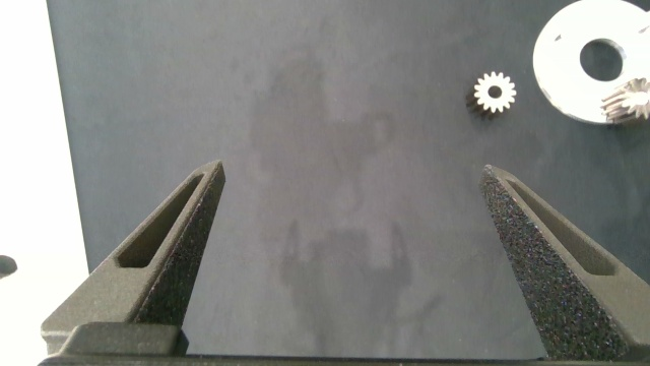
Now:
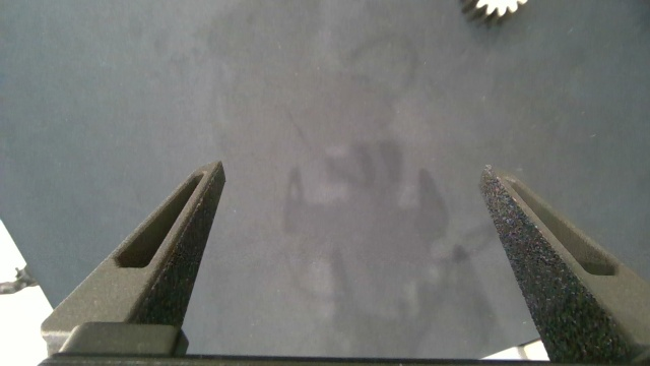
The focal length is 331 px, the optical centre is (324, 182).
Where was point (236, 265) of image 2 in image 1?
[259, 257]
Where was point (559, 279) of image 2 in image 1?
on the gripper
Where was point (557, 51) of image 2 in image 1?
[527, 145]
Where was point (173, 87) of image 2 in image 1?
[249, 110]
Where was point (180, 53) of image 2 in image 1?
[262, 87]
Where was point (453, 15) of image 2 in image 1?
[460, 106]
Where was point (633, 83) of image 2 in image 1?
[576, 178]
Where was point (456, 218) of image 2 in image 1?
[442, 252]
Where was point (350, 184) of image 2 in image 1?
[366, 209]
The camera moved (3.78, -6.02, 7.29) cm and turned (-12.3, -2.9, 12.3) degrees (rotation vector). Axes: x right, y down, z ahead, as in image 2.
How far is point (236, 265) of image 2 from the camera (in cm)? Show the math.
Same point in image 1: (259, 257)
Lens distortion: small
Without the rotation = (259, 257) rotated by (12.3, 2.9, -12.3) degrees = (287, 195)
Shift in y = 195 − 265 = -70 px
Pixels from centre = 195 − 182 = 13 px
Depth = (focal length × move down − pixels from centre × move ahead) ÷ shift = (331 × (-6.02) − 13 × 7.29) ÷ (-70) = (-1992.62 − 94.77) ÷ (-70) = -2087.39 ÷ (-70) = 29.8 cm
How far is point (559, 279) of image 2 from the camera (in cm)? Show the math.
Same point in image 1: it moves with the camera, so can't triangulate
Depth ≈ 8.1 cm
